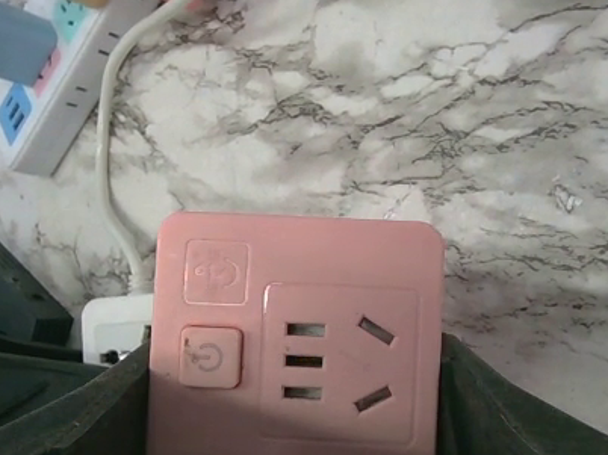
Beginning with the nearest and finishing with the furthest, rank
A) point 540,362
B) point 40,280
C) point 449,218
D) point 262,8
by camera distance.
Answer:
point 540,362 → point 449,218 → point 262,8 → point 40,280

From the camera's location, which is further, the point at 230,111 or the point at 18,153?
the point at 18,153

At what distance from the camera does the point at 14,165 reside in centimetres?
40.6

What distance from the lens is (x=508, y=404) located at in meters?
0.094

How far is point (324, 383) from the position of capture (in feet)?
0.378

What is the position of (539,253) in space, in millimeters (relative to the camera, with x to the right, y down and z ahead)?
(88, 10, 217)

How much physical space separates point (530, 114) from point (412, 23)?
0.229 ft

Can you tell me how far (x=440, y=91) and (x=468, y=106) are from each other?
0.048 ft

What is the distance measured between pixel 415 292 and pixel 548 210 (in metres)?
0.123

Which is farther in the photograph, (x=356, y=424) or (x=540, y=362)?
(x=540, y=362)

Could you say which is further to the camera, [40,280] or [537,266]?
[40,280]

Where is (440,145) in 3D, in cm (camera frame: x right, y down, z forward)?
(5.7, -3.4, 24.6)

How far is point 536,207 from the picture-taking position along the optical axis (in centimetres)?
21.9

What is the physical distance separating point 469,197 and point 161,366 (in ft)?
0.512

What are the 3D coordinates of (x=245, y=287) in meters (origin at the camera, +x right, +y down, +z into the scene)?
(-0.012, 0.012, 0.119)

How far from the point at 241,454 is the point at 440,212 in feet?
0.506

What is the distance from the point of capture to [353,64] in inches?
10.93

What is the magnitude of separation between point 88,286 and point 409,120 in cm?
24.5

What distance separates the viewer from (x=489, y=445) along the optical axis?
0.093 m

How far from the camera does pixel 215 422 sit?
11.6 cm

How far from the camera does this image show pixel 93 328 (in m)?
0.299

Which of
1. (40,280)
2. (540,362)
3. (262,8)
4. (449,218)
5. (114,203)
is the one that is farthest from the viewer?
(40,280)

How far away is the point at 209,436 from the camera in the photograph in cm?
11.6
